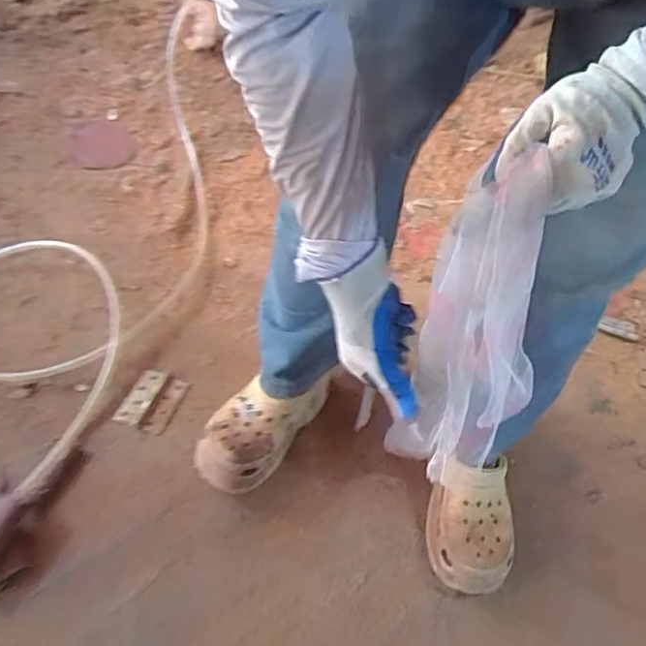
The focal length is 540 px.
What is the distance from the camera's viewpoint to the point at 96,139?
1244 millimetres

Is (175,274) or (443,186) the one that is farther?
(443,186)

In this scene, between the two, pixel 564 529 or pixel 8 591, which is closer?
pixel 8 591

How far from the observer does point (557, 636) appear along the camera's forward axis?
2.341 ft

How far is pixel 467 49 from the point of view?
478 mm

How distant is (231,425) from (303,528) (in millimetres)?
180

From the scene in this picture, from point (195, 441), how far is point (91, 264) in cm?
42.9

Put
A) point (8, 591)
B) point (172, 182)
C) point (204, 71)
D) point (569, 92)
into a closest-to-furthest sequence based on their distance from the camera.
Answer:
point (569, 92) → point (8, 591) → point (172, 182) → point (204, 71)

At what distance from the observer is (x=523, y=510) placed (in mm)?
819

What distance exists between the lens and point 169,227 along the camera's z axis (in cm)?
110.7

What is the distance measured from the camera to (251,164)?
1231 mm

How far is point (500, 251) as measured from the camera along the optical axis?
395 mm

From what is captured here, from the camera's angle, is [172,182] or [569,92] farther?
[172,182]

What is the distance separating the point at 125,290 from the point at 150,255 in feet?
0.369

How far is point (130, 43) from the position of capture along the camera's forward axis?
4.853 feet

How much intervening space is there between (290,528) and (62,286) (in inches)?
23.73

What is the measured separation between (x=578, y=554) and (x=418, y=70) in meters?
0.689

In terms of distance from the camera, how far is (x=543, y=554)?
777 millimetres

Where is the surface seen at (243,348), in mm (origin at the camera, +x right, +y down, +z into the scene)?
(-140, 45, 955)

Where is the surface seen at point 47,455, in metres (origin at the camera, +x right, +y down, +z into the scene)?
(-0.403, 0.195, 0.793)

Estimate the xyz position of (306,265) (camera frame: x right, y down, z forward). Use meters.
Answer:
(-0.014, -0.047, 0.448)

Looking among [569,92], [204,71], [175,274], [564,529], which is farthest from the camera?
[204,71]

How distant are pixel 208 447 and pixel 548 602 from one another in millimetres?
517
